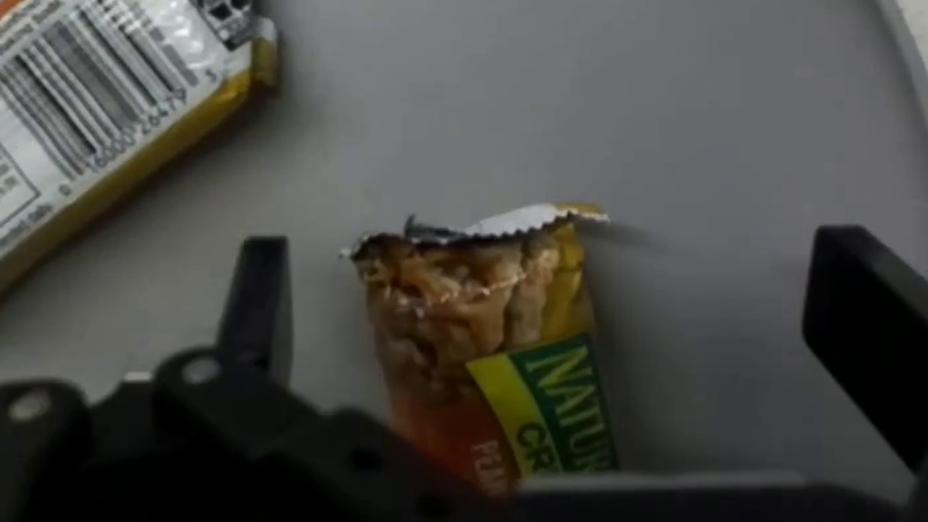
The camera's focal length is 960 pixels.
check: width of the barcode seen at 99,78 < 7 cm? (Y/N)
Y
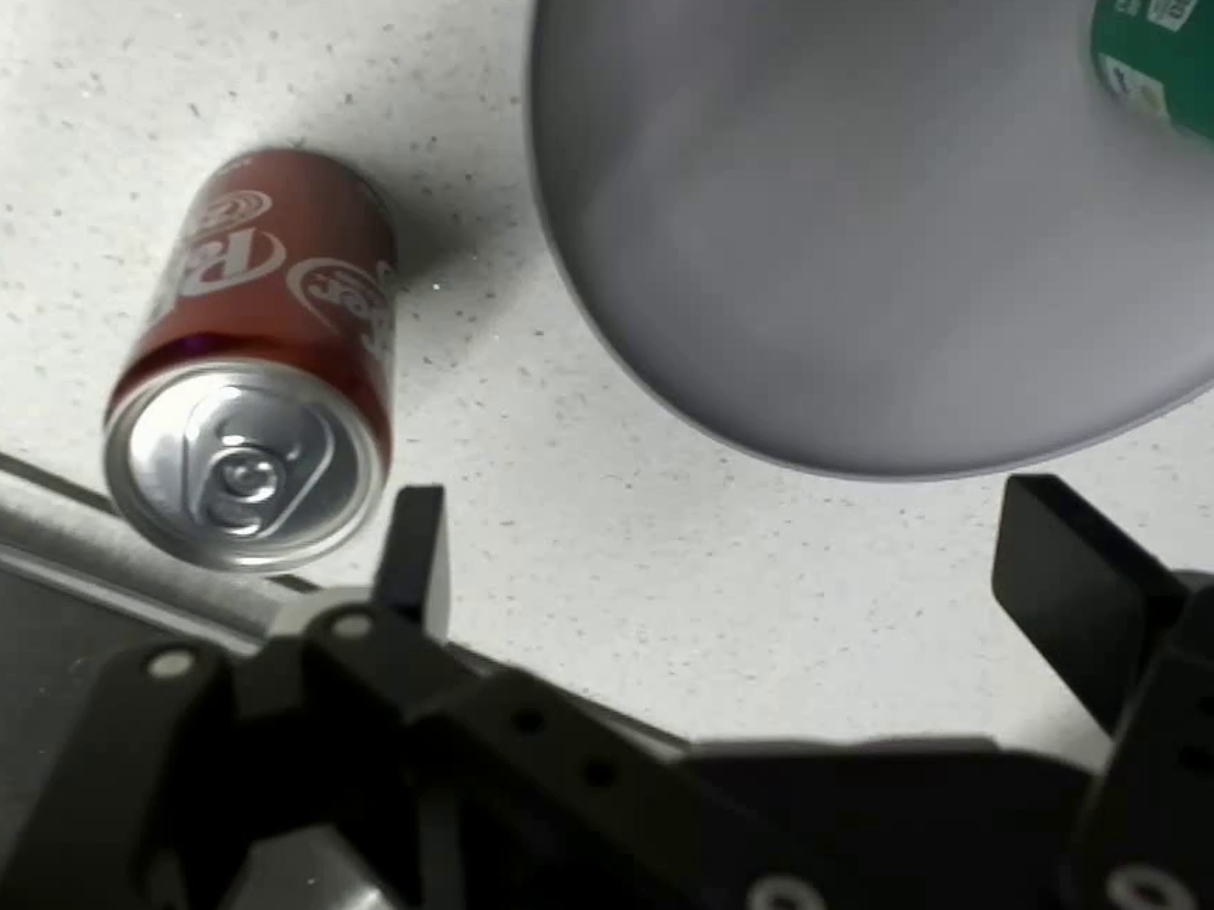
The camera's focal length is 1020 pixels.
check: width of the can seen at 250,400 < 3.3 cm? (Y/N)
N
